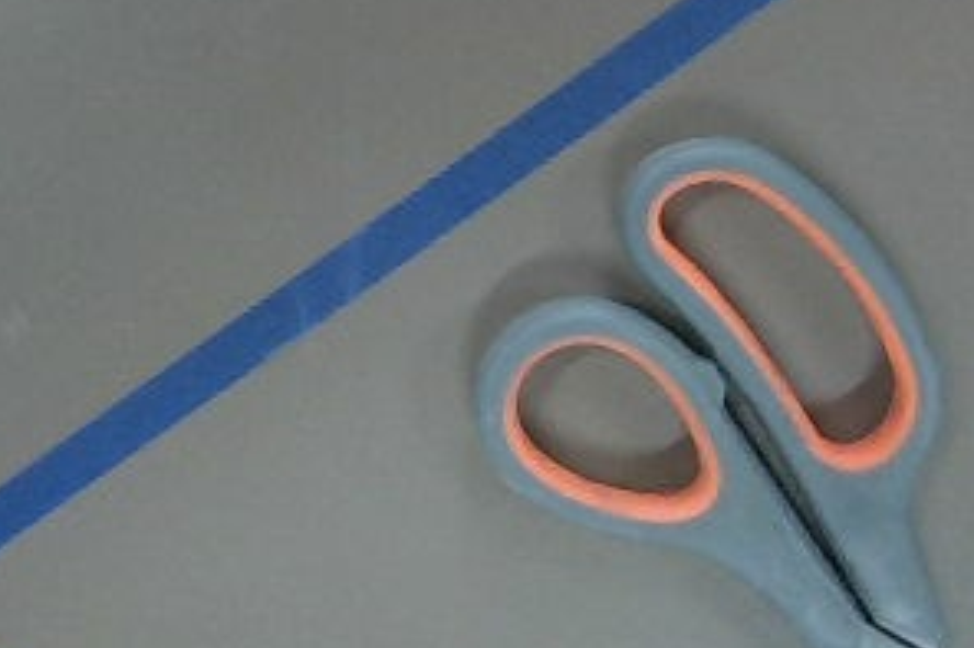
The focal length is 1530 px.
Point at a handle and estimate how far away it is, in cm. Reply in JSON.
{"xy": [857, 485], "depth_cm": 27.7}
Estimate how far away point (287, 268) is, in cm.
28.5
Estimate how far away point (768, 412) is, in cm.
27.8
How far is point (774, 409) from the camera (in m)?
0.277
